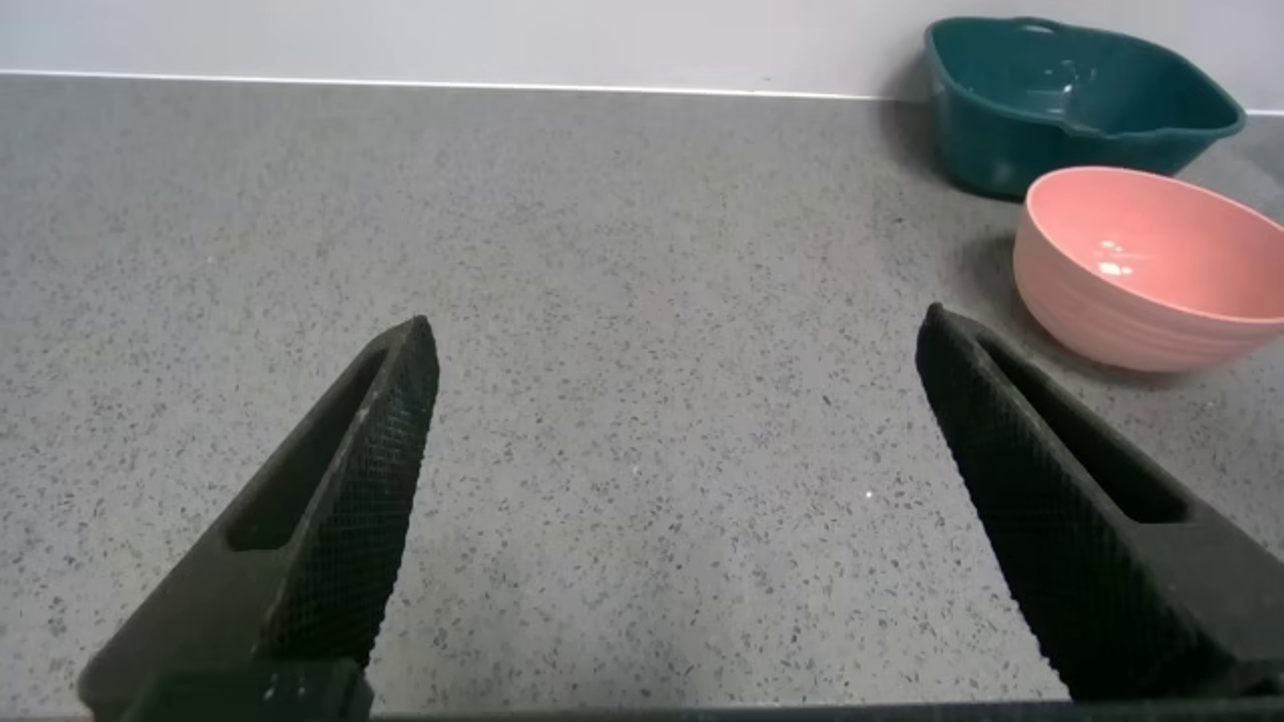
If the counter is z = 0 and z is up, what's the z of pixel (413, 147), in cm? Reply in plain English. Pixel (413, 147) is 0.0 cm above the counter.
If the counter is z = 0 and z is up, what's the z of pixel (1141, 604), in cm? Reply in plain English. Pixel (1141, 604) is 20.1 cm above the counter.
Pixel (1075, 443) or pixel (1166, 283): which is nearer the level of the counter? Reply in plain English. Of pixel (1075, 443) and pixel (1166, 283), pixel (1166, 283) is lower.
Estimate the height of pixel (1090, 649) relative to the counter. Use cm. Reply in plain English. Measured up from the counter, pixel (1090, 649) is at 19.0 cm.
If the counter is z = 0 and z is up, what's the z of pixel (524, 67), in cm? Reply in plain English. Pixel (524, 67) is 1.7 cm above the counter.
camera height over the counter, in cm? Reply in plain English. The camera is 26.7 cm above the counter.
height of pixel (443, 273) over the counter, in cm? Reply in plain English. Measured up from the counter, pixel (443, 273) is at 0.0 cm.
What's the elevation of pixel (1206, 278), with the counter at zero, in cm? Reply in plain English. Pixel (1206, 278) is 4.0 cm above the counter.
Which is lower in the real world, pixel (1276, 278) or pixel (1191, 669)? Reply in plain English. The one that's lower is pixel (1276, 278).
